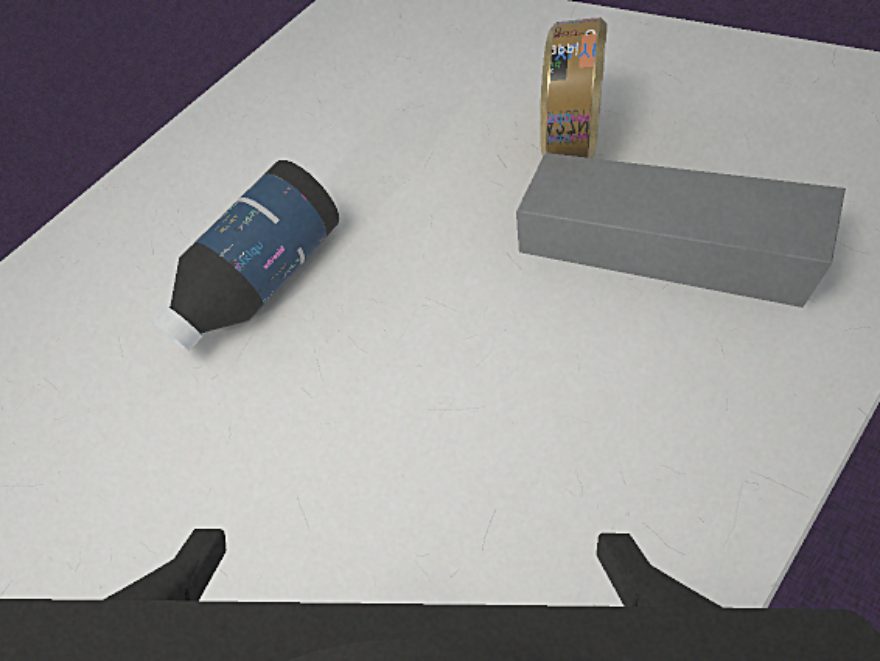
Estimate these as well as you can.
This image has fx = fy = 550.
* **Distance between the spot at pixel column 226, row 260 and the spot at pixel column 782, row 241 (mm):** 314 millimeters
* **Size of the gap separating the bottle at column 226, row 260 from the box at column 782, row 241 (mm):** 128 millimeters
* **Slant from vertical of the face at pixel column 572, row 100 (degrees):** 30 degrees
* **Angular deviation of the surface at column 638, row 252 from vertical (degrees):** 0 degrees
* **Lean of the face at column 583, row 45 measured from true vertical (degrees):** 72 degrees
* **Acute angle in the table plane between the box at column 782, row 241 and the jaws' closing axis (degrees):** 25 degrees
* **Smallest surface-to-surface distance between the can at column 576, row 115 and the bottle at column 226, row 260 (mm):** 144 millimeters
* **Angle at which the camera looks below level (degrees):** 54 degrees
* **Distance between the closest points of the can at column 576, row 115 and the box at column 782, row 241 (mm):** 8 millimeters
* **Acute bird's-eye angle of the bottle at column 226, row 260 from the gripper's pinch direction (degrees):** 53 degrees
